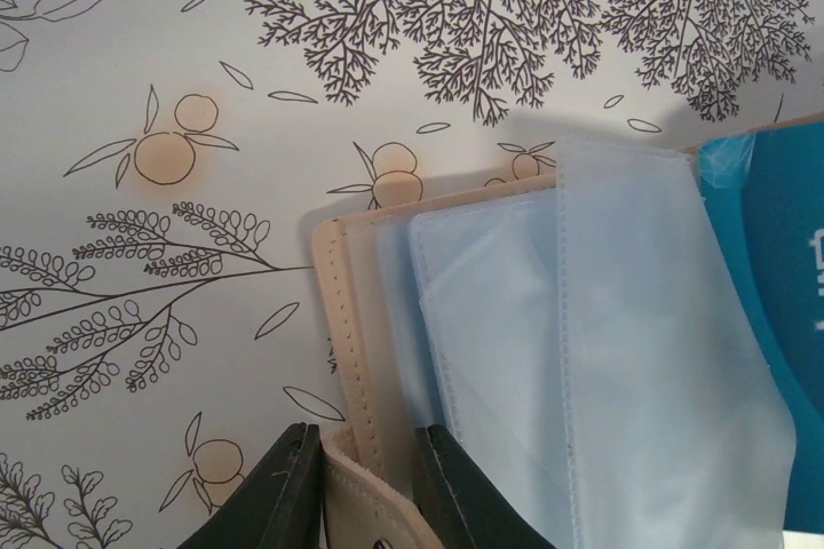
> Would you say the blue VIP card is less than 20cm from the gripper's fingertips? Answer yes or no.
yes
